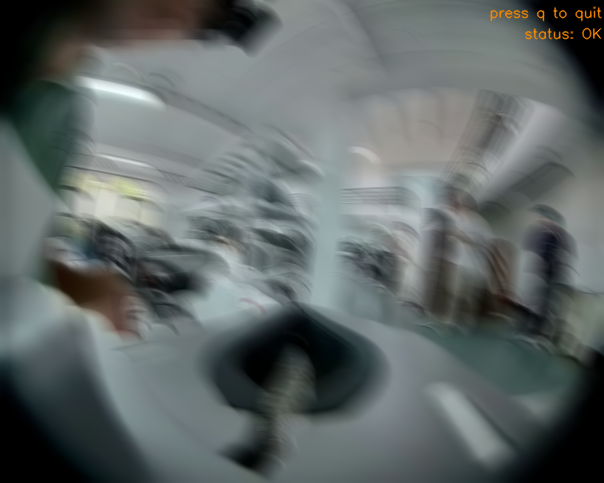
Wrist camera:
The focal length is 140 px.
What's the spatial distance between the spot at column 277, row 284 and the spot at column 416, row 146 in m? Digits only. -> 7.69
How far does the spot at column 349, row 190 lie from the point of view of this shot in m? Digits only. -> 1.03
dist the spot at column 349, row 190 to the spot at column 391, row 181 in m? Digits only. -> 6.35
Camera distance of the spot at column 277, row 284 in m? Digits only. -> 1.71
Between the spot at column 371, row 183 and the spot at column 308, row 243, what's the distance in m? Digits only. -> 6.76
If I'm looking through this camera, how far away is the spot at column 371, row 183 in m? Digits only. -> 6.22
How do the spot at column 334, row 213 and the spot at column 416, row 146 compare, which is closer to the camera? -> spot at column 334, row 213
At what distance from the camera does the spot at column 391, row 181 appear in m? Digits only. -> 5.62
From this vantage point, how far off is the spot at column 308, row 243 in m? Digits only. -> 1.00
